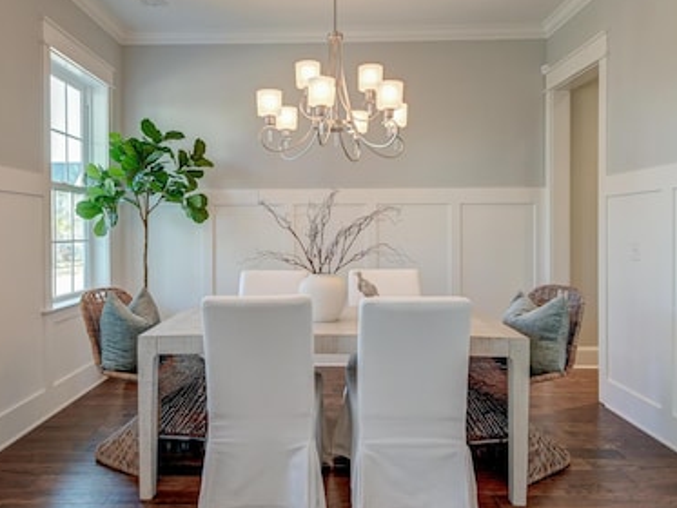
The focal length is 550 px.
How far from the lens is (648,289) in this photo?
3319 mm

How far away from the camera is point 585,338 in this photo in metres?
4.85

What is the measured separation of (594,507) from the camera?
2.47 m

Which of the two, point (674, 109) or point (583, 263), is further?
point (583, 263)

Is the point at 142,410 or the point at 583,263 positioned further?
the point at 583,263

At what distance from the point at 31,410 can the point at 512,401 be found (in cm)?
272

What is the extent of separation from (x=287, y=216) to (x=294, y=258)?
376 millimetres

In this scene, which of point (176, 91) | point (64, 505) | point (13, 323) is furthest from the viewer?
point (176, 91)

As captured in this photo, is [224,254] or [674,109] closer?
[674,109]

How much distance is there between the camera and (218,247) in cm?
471

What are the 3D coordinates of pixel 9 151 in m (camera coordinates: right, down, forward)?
(-1.88, -0.59, 2.98)

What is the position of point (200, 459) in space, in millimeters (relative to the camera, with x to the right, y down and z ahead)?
(-715, 1053, 2817)

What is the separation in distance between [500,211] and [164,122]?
3.03 m

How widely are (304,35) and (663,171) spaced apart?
2.89 meters

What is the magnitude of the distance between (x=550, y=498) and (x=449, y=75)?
11.2ft

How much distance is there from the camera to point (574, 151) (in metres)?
4.75

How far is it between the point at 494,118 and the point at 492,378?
8.20ft

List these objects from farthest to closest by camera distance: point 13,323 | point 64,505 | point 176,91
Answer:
point 176,91, point 13,323, point 64,505

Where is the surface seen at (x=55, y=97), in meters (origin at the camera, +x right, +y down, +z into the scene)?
(-2.01, -1.12, 3.70)

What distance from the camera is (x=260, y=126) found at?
4.65m

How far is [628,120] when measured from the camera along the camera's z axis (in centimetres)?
348

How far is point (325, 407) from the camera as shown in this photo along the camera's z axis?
3.61 m

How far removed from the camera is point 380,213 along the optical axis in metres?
4.71
